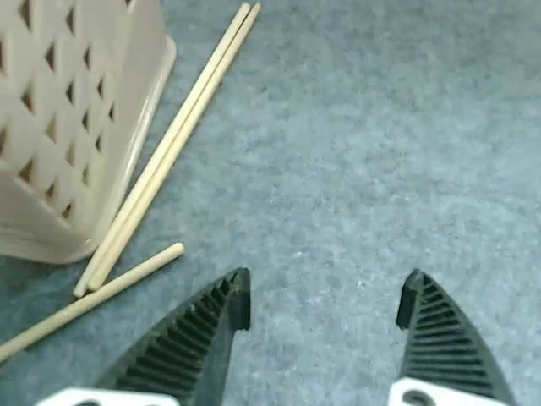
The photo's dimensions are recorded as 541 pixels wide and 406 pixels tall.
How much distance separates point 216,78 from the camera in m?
0.222

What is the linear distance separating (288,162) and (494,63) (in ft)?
0.522

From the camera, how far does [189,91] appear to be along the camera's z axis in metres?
0.219

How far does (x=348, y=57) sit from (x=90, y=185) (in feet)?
0.556

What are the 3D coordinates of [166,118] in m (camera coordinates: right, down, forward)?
(-0.063, -0.047, 0.210)

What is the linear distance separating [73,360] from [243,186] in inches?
4.18

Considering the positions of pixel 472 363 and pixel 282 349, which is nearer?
pixel 472 363

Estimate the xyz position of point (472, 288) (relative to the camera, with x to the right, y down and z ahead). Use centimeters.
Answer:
(9.2, 4.1, 18.5)

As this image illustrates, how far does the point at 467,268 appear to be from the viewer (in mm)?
189

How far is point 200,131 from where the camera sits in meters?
0.209

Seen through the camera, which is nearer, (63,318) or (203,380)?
(203,380)

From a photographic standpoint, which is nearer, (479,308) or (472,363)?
(472,363)

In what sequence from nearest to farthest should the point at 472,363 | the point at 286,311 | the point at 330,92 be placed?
the point at 472,363 < the point at 286,311 < the point at 330,92

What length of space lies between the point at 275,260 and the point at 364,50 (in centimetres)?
15.1

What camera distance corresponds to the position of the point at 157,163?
0.637ft

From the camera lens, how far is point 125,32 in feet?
0.566

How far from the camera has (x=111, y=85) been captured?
0.551 ft

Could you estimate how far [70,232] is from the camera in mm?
156

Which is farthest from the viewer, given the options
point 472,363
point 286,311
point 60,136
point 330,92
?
point 330,92

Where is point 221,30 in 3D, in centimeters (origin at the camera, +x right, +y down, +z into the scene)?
(-3.8, -10.9, 24.2)

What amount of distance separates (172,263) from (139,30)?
114 mm

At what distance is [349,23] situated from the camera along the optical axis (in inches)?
10.02

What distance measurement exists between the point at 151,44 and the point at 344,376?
0.189 meters
